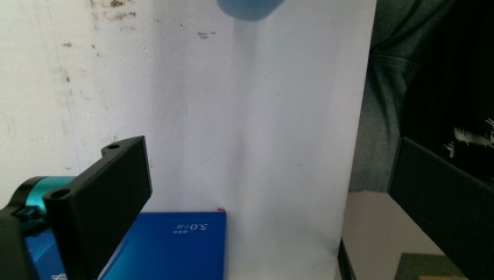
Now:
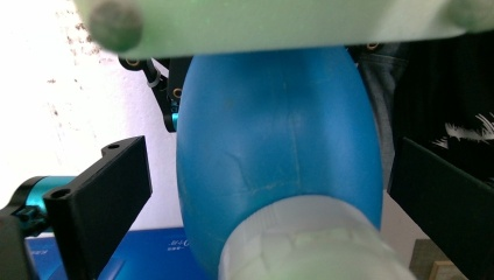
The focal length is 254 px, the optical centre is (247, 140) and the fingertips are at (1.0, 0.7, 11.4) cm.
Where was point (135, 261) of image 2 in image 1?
[140, 242]
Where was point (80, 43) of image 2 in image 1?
[103, 8]
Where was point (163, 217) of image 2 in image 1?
[171, 200]
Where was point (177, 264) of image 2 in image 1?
[182, 247]
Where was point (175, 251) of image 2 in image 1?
[180, 234]
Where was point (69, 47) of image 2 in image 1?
[90, 10]
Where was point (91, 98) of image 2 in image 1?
[107, 67]
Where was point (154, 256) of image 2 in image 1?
[158, 238]
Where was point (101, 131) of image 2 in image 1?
[114, 102]
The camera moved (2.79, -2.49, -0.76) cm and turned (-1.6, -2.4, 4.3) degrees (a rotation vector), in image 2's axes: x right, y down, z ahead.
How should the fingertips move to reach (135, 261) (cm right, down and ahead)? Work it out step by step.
Match in image 1: (140, 242)
Lens distortion: small
With the camera's turn undone = (140, 242) rotated by (1.6, 2.4, -4.3) degrees = (161, 239)
Shift in x = 161 - 135 = 26 px
Pixels from centre = 161 - 247 = -86 px
Depth = (focal length * move right - pixels from centre * move ahead) / shift = (254 * 2.79 - (-86) * (-0.76)) / 26 = (708.66 - 65.36) / 26 = 643.3 / 26 = 24.7 cm
Right of the camera ≈ -11.0 cm
Down from the camera ≈ 12.0 cm
From the fingertips = (right, down, depth) - fingertips = (-11.0, 12.0, 24.7) - (1.0, 0.7, 11.4) = (-12.0, 11.3, 13.3) cm
Would closing now pinch that exact spot? no
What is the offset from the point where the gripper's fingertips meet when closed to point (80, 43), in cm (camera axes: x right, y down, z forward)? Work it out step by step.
Match in image 1: (103, 8)
Lens distortion: small
With the camera's turn undone = (103, 8) rotated by (1.6, 2.4, -4.3) degrees = (105, 13)
Shift in y = 13 - 43 = -30 px
Pixels from centre = 13 - 140 = -127 px
Depth = (focal length * move down - pixels from centre * move ahead) / shift = (254 * (-2.49) - (-127) * (-0.76)) / (-30) = (-632.46 - 96.52) / (-30) = -728.98 / (-30) = 24.3 cm
Right of the camera = (x - centre x) * depth / focal length = (80 - 247) * 24.3 / 254 = -16.0 cm
Down from the camera = (y - centre y) * depth / focal length = (43 - 140) * 24.3 / 254 = -9.3 cm
From the fingertips = (right, down, depth) - fingertips = (-16.0, -9.3, 24.3) - (1.0, 0.7, 11.4) = (-17.0, -10.0, 12.9) cm
Would closing now pinch that exact spot? no
